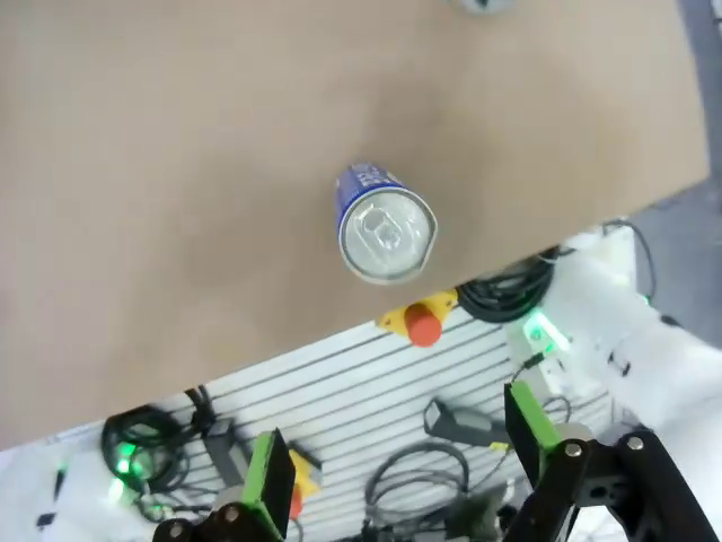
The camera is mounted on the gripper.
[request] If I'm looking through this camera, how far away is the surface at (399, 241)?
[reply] 0.216m
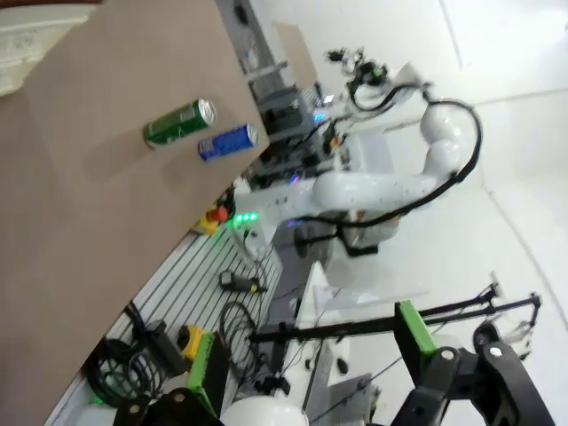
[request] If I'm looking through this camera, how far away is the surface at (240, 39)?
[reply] 3.458m
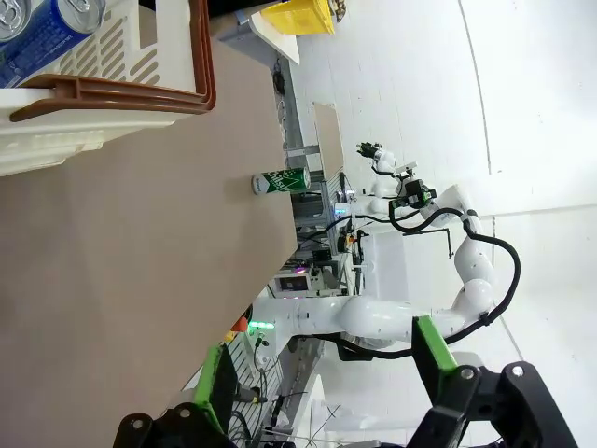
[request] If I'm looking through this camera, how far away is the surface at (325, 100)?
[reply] 4.491m
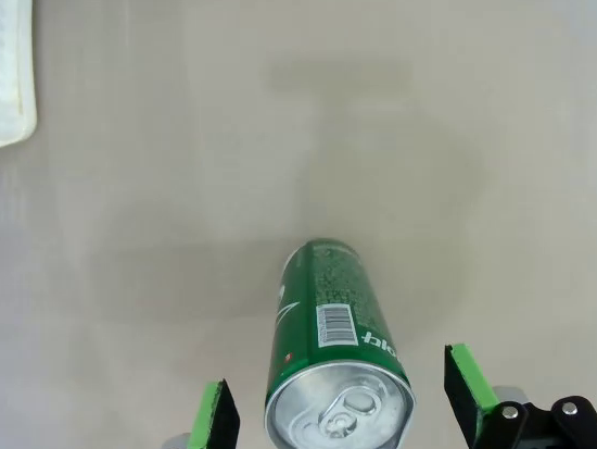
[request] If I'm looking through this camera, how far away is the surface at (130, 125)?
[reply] 0.227m
